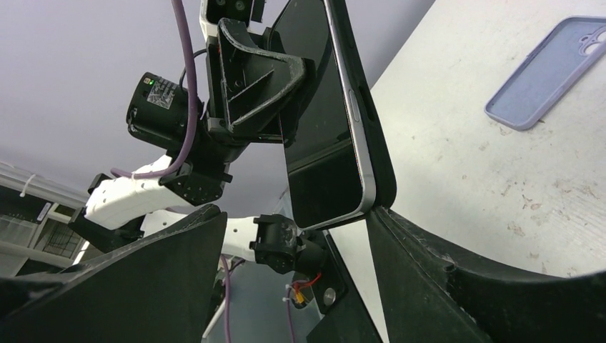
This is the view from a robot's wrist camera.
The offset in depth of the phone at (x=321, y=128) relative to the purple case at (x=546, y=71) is -22.0 centimeters.
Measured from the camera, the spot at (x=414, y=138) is 54.8 centimeters away.
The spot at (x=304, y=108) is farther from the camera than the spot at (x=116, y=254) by 10.7 centimeters.
